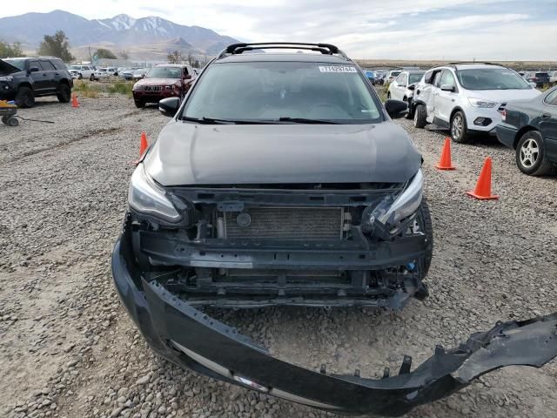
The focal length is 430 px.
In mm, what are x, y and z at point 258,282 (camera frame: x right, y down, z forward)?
(-116, 416, 2408)

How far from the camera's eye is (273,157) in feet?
8.18

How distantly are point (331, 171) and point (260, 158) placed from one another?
423 millimetres

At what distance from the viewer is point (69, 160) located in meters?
7.86

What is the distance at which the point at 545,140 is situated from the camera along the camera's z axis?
253 inches

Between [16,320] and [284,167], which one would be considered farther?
[16,320]

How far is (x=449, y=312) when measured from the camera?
3.13m

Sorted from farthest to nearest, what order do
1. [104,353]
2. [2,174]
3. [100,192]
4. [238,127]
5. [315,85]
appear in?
[2,174] → [100,192] → [315,85] → [238,127] → [104,353]

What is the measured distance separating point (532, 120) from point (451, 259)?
4.10 metres

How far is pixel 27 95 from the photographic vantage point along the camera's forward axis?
623 inches

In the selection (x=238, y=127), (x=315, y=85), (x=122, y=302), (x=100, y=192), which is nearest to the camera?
(x=122, y=302)

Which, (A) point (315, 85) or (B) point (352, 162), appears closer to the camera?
(B) point (352, 162)

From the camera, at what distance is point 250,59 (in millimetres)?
4098

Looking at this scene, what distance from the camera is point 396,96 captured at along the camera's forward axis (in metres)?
15.3

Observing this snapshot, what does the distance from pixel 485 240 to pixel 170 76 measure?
15.2m

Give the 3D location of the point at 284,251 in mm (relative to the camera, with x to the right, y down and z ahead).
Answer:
(30, 227, 2293)

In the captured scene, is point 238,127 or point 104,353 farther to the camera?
point 238,127

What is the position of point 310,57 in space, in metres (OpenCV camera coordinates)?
(0.32, -1.53, 4.29)

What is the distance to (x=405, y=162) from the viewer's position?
8.40 feet

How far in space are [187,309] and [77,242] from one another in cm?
292

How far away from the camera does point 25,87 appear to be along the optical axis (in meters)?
15.5

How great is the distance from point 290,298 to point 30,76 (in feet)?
55.4

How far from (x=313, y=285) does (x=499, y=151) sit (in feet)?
26.2
